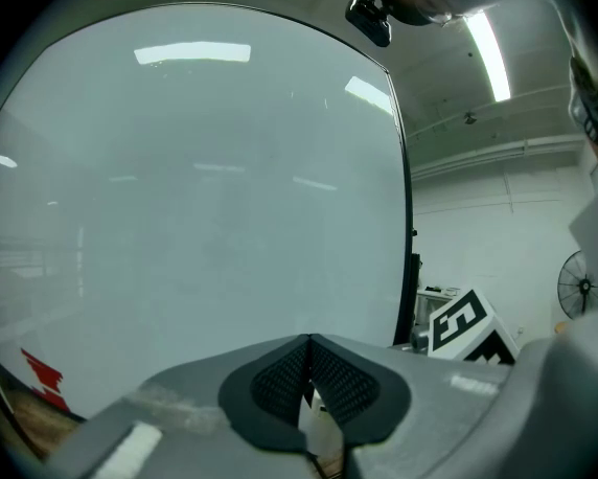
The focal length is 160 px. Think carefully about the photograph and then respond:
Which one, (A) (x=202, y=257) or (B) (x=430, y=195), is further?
(B) (x=430, y=195)

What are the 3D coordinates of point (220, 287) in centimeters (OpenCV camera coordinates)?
(-8.1, 4.8, 14.8)

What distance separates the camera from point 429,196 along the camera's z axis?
7.733 ft

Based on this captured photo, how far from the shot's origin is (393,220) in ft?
0.844

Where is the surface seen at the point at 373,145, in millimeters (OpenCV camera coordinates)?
(134, -174, 252)

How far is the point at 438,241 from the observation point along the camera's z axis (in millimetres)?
2141

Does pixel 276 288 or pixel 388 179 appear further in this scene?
pixel 388 179

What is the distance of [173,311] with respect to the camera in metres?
0.127

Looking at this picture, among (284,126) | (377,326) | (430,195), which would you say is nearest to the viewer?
(284,126)

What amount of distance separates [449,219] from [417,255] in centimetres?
287.1

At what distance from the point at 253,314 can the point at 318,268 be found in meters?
0.094

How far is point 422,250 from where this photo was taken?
238.5cm

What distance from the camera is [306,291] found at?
0.603 feet

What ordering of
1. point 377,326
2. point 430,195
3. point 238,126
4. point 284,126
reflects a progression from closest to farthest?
point 238,126 < point 284,126 < point 377,326 < point 430,195

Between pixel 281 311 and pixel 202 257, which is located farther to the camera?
pixel 281 311

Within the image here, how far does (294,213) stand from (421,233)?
125.30 inches

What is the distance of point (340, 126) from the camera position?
225 millimetres

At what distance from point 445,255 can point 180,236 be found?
3137mm

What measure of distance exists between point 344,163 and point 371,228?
0.352ft

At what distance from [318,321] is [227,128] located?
0.869ft

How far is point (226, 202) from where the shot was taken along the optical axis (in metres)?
0.157

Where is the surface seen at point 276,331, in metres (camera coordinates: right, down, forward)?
(-0.027, 0.106, 0.165)

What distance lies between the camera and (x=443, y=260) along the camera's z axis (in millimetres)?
2010
